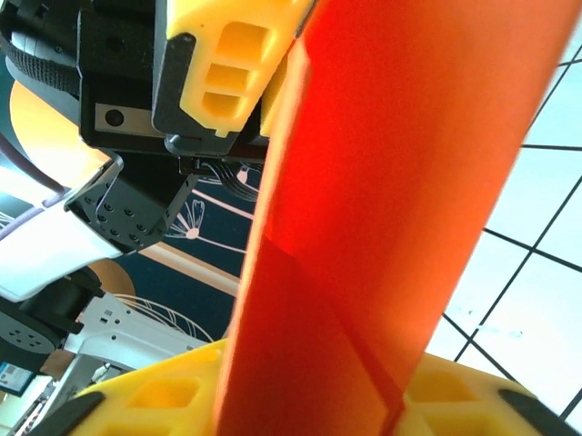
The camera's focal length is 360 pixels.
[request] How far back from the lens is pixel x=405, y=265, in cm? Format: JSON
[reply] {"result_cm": 5.0}
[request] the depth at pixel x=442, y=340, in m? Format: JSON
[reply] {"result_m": 0.366}
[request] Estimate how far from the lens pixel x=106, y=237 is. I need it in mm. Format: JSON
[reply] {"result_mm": 259}
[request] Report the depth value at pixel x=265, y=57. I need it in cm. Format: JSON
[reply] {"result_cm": 8.2}
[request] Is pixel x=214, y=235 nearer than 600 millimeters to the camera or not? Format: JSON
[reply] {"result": false}
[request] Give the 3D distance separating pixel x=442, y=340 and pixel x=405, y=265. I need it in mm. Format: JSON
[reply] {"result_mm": 364}
